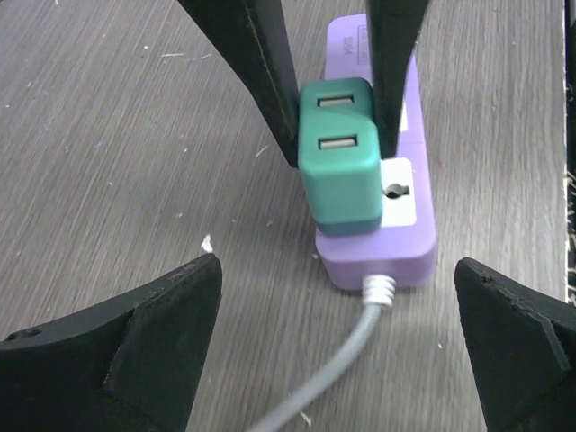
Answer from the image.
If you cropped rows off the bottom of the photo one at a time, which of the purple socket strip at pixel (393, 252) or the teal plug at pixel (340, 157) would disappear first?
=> the purple socket strip
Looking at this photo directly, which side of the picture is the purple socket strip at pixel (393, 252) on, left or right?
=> right
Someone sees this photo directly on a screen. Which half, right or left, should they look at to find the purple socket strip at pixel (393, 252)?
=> right
